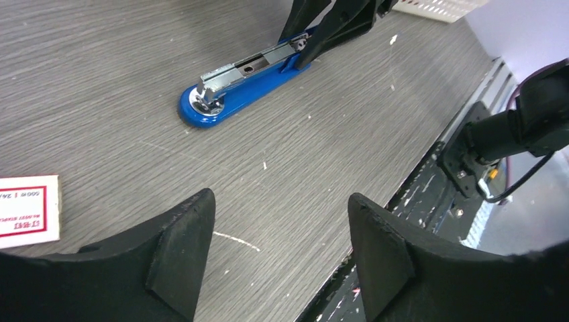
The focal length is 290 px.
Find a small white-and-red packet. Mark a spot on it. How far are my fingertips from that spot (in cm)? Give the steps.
Where the fingertips would meet: at (279, 197), depth ~ 14.9 cm
Small white-and-red packet: at (30, 200), depth ~ 16.3 cm
Forward = object depth - fingertip depth = 16.3 - 14.9 = 1.4 cm
Right of the fingertips ~ -14.2 cm
Down from the fingertips ~ 0.4 cm
Total distance = sqrt(forward**2 + right**2 + down**2) = sqrt(1.4**2 + (-14.2)**2 + 0.4**2) = 14.3 cm
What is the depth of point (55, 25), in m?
0.207
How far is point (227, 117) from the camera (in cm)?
25.1
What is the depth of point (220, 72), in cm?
22.5
